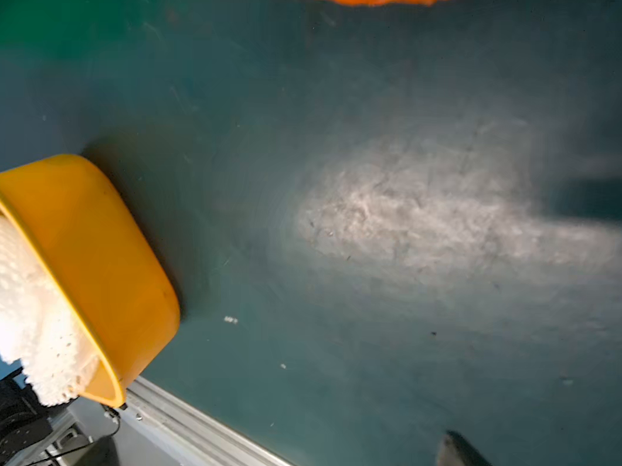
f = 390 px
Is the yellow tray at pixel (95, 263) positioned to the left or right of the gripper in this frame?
Left.

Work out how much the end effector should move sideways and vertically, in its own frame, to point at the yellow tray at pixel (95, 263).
10.4 cm left, 2.8 cm down.

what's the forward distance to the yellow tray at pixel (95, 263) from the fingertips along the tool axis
13.9 cm.

